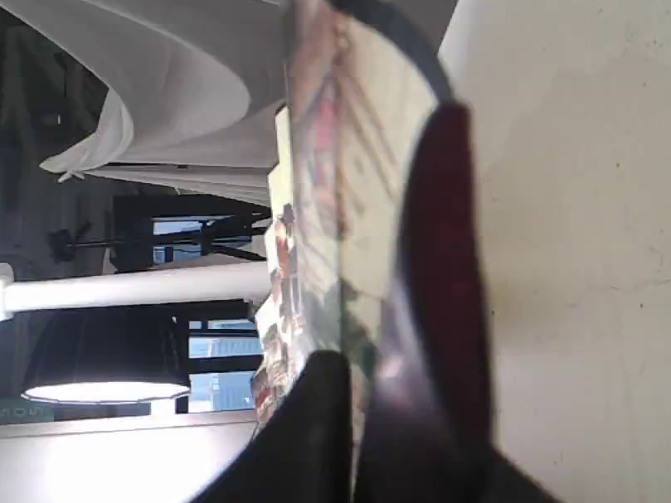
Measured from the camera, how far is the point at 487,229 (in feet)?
1.28

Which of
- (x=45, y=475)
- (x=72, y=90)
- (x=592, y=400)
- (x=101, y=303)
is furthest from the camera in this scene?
(x=72, y=90)

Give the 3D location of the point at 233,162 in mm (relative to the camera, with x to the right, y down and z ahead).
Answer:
(-393, -343, 2890)

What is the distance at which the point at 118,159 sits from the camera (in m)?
2.85

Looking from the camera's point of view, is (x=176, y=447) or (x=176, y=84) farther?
(x=176, y=447)

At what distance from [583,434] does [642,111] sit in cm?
12.2

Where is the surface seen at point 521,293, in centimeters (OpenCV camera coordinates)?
(8.5, 1.9, 33.9)

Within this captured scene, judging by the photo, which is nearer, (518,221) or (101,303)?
(518,221)

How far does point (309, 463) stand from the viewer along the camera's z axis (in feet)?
0.27

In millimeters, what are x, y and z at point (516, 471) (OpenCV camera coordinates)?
(20, 24, 82)

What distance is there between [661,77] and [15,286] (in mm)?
474

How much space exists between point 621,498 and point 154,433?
14.155ft

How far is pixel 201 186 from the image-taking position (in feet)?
10.22

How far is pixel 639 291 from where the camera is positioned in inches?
8.88

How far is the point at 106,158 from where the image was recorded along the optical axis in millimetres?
2834

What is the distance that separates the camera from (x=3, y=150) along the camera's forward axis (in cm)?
575.0

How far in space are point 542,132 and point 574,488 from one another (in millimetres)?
140

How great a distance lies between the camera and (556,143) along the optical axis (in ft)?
0.95

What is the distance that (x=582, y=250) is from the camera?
267 mm

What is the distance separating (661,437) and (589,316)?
56 millimetres

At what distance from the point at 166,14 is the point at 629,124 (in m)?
1.95

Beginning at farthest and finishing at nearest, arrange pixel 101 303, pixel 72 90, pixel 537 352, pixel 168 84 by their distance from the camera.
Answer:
1. pixel 72 90
2. pixel 168 84
3. pixel 101 303
4. pixel 537 352
